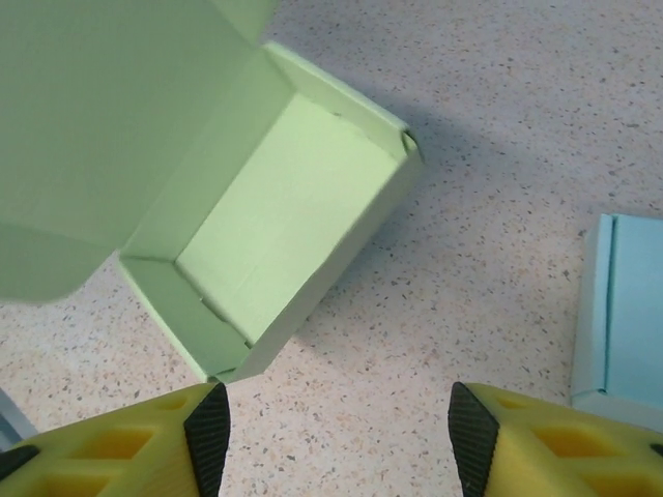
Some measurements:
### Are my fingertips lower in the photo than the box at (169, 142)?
yes

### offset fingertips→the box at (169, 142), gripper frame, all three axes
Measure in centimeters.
8.9 to the left / 3.0 up / 14.9 forward

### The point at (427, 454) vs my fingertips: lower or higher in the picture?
lower

